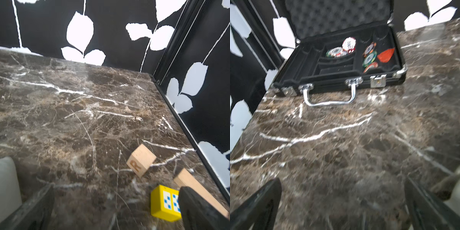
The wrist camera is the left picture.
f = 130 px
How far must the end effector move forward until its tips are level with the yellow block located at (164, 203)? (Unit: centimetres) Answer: 4 cm
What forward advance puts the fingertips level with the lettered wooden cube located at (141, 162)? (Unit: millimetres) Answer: 82 mm
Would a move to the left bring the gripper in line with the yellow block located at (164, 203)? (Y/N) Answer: N
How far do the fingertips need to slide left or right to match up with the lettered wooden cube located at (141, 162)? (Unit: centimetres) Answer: right: 4 cm
